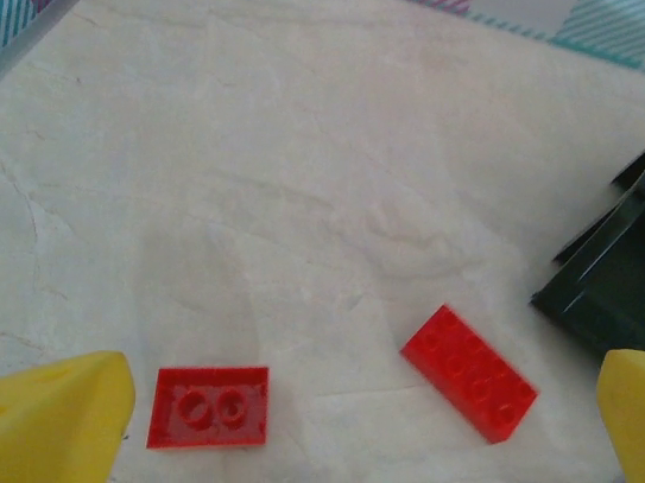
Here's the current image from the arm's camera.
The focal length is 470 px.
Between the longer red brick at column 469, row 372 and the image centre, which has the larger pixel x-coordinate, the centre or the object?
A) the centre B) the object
B)
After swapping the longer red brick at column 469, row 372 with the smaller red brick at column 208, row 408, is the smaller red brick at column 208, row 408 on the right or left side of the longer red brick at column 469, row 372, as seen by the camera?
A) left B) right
B)
